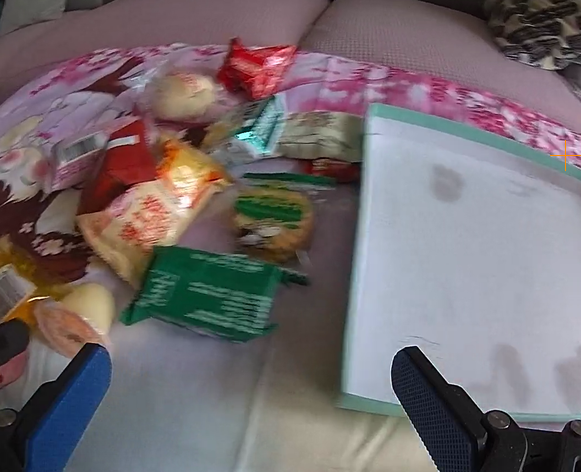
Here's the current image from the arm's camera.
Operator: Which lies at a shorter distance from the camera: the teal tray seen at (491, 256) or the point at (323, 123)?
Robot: The teal tray seen at (491, 256).
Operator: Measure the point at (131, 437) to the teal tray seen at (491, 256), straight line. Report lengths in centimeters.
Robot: ~24.6 cm.
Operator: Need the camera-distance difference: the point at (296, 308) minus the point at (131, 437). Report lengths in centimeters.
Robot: ~5.1 cm.
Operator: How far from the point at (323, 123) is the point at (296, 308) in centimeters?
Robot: ~14.8 cm.
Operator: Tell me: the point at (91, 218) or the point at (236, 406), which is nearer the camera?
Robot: The point at (236, 406).
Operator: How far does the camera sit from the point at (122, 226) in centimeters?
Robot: ~18.0 cm.
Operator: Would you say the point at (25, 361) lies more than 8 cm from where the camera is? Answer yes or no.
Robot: Yes.
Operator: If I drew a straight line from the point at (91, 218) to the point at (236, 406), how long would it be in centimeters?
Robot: ~13.8 cm.
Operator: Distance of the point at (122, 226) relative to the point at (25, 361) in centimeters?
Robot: ~10.8 cm.
